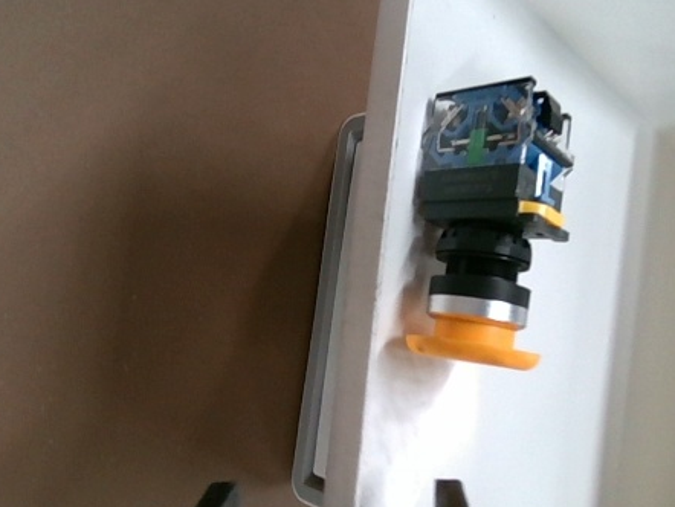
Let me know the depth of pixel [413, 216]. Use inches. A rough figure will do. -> 7in from the camera.
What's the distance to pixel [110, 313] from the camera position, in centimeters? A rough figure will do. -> Depth: 33cm.
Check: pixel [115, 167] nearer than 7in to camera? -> No.
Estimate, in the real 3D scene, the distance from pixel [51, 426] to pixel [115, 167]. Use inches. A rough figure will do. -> Looks like 6in.
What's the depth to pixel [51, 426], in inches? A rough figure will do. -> Pixel [51, 426] sits about 12in away.
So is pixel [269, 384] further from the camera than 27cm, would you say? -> Yes.
